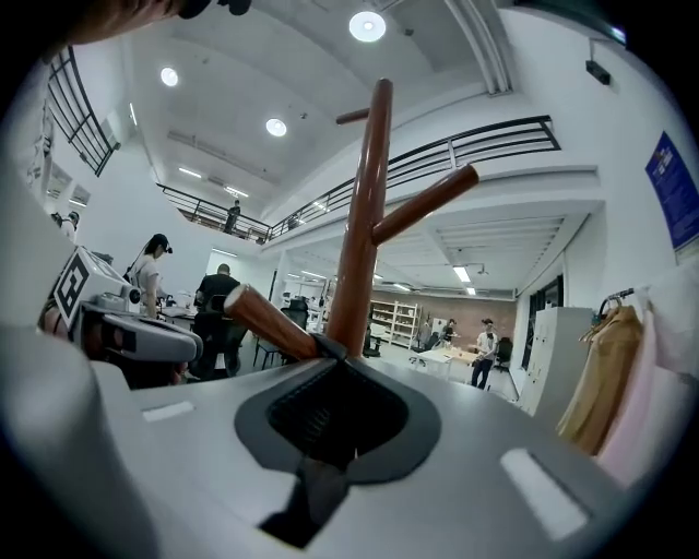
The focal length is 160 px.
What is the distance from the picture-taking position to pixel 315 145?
4.123 m

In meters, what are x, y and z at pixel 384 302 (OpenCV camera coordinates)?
(1.368, 0.970, 5.858)

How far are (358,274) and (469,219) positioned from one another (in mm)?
1946

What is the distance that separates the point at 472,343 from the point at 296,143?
28.445 feet

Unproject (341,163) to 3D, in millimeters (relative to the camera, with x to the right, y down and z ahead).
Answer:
(-165, -3131, 4043)

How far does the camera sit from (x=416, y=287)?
5.632m

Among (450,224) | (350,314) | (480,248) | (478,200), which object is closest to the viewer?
(350,314)

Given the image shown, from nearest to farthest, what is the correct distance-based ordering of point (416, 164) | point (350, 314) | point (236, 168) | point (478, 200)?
1. point (350, 314)
2. point (478, 200)
3. point (416, 164)
4. point (236, 168)

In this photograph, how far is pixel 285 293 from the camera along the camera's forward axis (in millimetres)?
4047

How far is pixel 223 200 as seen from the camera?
24.348 ft

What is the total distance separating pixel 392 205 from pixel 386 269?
2.859 m

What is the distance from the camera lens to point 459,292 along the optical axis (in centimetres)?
520.3

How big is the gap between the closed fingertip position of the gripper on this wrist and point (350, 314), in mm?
31

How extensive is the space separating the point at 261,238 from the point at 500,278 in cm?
937.6

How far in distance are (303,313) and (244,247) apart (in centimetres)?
502.0

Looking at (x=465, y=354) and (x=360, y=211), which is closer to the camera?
(x=360, y=211)

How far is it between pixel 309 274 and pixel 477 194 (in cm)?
550.3

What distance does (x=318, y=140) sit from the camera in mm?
3933

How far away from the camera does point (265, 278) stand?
23.370 ft

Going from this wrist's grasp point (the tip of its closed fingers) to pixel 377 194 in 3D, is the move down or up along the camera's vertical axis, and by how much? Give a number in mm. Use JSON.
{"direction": "up", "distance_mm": 127}

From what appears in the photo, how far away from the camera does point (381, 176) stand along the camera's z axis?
0.142m

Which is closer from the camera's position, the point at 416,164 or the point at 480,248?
the point at 416,164

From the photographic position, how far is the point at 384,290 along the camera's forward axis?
6044mm

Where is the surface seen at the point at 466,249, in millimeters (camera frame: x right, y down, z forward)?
(2214, -497, 2649)

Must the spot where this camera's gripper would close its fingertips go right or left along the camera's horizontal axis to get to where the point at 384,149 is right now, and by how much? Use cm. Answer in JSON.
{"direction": "right", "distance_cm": 4.7}

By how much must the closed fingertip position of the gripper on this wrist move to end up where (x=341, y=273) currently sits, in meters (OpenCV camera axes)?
(0.002, -0.055, 0.027)

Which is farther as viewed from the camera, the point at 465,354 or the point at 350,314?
the point at 465,354
